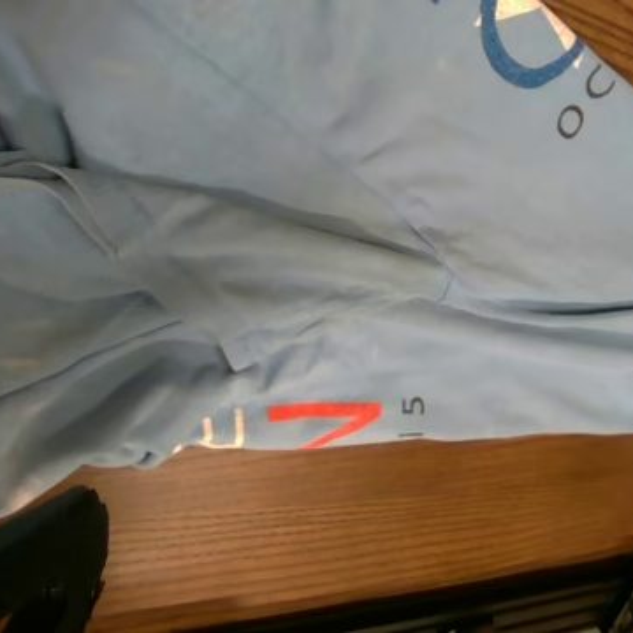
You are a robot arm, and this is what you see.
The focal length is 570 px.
For this frame, decide whether the end effector is aligned with the grey garment at pixel (329,264) to within 5 cm. Return a boolean.
Answer: true
Along the gripper's pointing direction, would the grey garment at pixel (329,264) lie beyond a 20 cm advance? Return a boolean.
Answer: false
